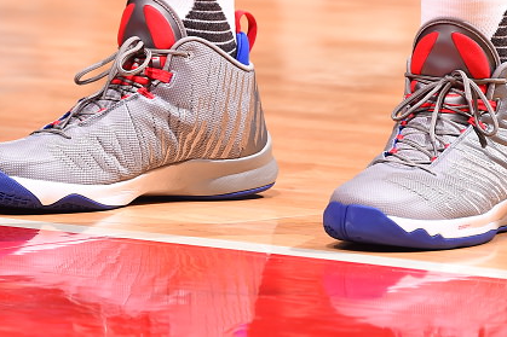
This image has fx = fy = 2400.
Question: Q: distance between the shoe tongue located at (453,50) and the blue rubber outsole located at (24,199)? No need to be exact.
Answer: approximately 0.4 metres

